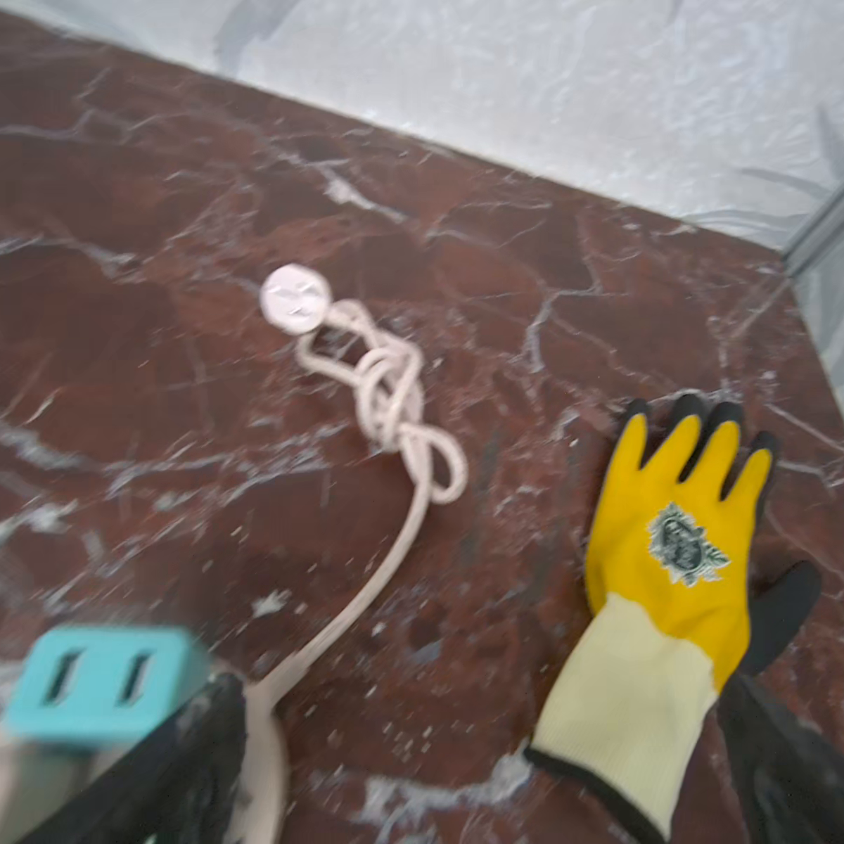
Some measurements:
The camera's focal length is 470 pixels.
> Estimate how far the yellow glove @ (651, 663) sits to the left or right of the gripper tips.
right 7.9 centimeters
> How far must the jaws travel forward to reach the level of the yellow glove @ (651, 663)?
8.8 centimeters
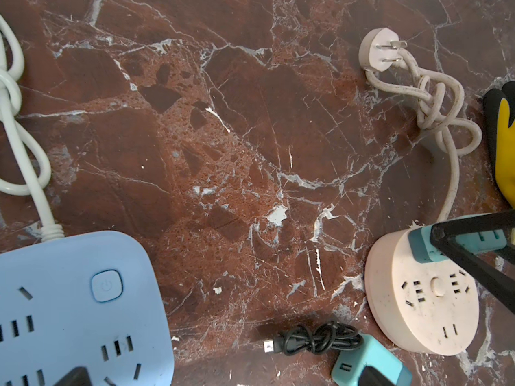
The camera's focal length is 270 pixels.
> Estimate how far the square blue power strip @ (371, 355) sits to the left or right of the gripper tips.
right 10.8 centimeters
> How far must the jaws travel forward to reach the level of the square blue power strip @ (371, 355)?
7.7 centimeters
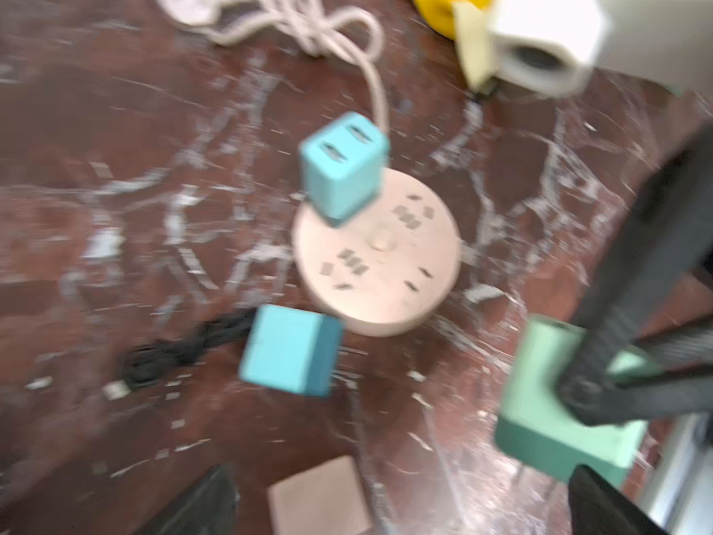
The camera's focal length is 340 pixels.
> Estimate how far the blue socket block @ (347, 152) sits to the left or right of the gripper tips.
left 2.7 centimeters
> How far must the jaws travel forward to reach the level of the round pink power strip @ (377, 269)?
12.6 centimeters
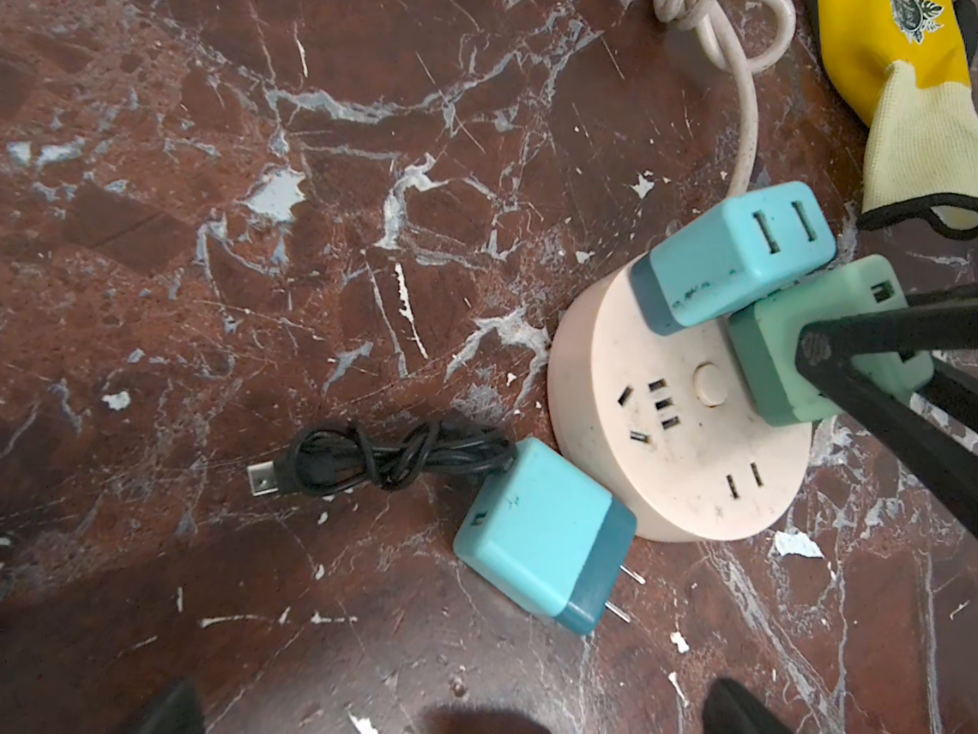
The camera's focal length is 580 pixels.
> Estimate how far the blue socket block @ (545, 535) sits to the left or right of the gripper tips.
right 2.8 centimeters
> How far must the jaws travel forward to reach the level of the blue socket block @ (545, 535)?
7.3 centimeters
